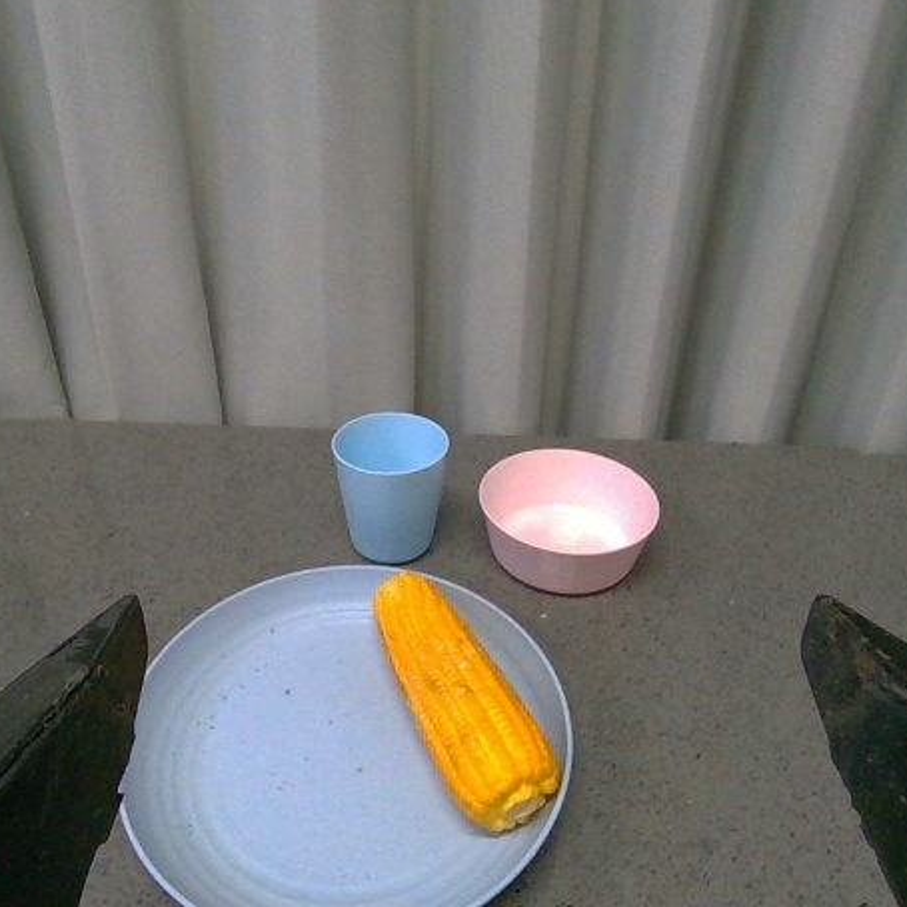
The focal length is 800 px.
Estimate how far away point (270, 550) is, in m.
0.564
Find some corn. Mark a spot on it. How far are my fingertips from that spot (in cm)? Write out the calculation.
Where the fingertips would meet: pixel (457, 616), depth ≈ 10.0 cm
Corn: pixel (464, 698), depth ≈ 38.3 cm
Ahead = object depth - fingertip depth = 38.3 - 10.0 = 28.3 cm
Right of the fingertips ≈ 2.6 cm
Down from the fingertips ≈ 10.3 cm
Distance = √(ahead² + right² + down²) = √(28.3² + 2.6² + 10.3²) = 30.2 cm
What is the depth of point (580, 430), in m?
0.725
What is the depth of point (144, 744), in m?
0.400
